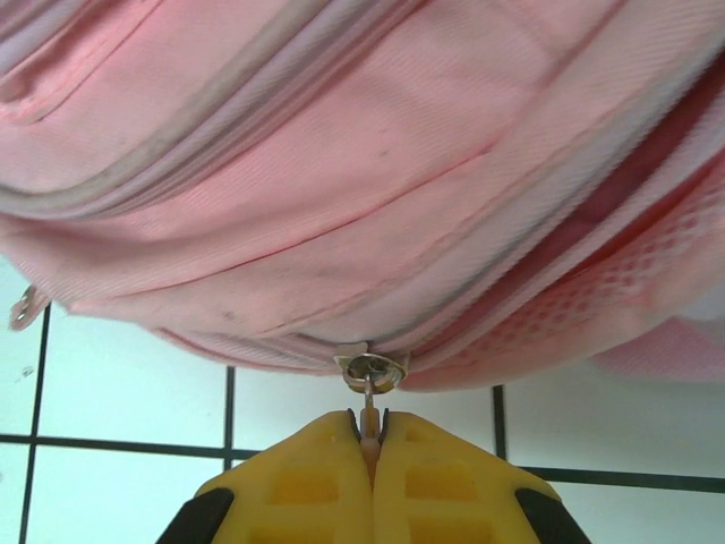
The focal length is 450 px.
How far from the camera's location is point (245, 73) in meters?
0.114

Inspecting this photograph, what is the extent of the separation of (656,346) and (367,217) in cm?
9.6

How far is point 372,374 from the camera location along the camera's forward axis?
0.377 ft

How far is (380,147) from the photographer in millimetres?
113

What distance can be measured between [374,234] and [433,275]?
1.8 centimetres

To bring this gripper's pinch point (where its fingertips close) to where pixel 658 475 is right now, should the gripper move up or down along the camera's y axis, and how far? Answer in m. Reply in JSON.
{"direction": "down", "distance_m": 0.023}

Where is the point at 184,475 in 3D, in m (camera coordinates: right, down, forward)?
(-0.069, 0.077, 0.173)

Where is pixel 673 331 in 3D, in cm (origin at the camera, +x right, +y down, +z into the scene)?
(9.3, 1.6, 13.2)

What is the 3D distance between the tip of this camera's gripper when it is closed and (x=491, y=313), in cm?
4.6

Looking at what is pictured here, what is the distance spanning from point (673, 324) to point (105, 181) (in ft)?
0.567

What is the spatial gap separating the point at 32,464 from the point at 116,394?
5.4 cm

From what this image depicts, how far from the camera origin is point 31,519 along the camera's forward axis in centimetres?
19.1

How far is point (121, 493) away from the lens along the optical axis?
0.180m

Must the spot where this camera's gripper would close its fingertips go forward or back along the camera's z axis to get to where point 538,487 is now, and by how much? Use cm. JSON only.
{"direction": "back", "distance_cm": 3.0}

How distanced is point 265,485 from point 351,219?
0.216 feet

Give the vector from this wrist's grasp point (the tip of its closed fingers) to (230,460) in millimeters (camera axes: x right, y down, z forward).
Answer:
(-52, 35, 76)

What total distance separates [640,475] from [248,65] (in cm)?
15.9

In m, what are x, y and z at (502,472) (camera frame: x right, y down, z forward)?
(0.021, 0.029, 0.067)

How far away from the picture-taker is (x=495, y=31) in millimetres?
106

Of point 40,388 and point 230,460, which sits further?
point 40,388

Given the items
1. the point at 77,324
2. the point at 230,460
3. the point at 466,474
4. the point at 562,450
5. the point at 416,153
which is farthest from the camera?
the point at 77,324

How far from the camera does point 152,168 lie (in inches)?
5.01

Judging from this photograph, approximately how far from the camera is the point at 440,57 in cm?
10.9

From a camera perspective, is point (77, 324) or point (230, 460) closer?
point (230, 460)

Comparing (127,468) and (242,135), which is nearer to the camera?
(242,135)

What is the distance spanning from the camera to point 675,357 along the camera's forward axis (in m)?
0.130

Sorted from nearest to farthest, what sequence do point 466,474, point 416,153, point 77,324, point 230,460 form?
point 466,474, point 416,153, point 230,460, point 77,324
